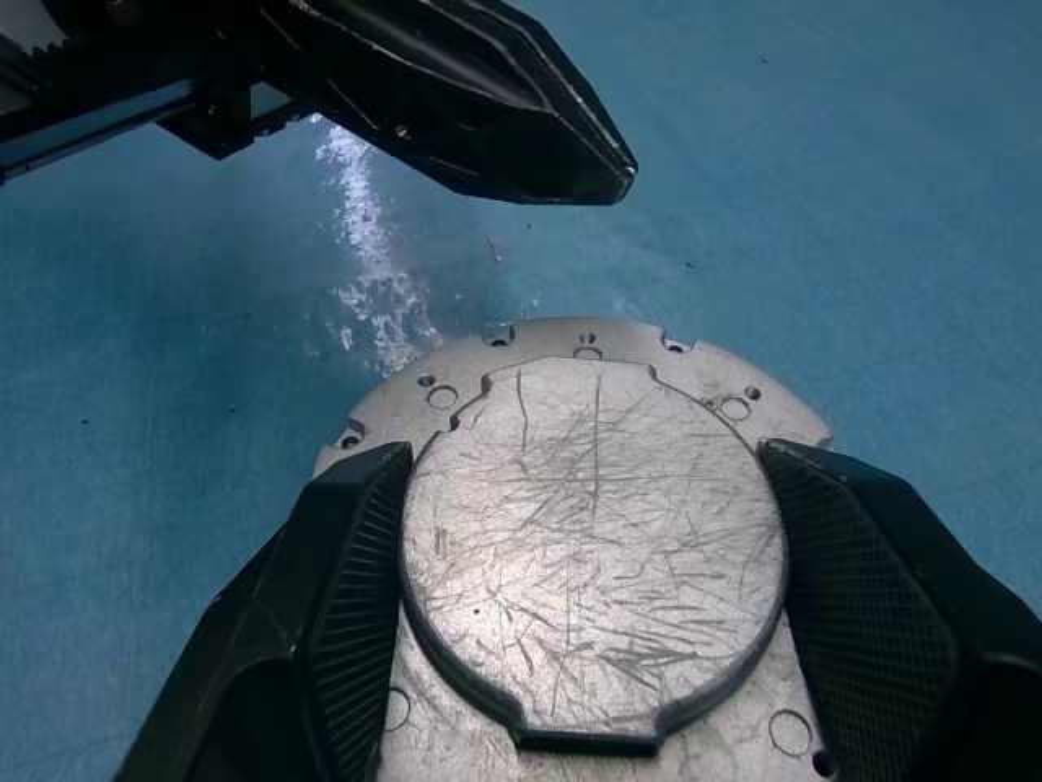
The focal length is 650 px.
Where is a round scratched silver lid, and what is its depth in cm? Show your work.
Position in the image: (595, 544)
Opposite edges: (443, 432), (741, 680)
Apparent size = sqrt((741 - 443)^2 + (680 - 432)^2) = 388 px
True size ≈ 5.4 cm
Distance = focal length * true size / apparent size = 650 * 5.4 / 388 = 9.0 cm
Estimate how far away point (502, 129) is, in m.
0.10
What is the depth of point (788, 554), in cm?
8.8
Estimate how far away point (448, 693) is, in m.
0.08
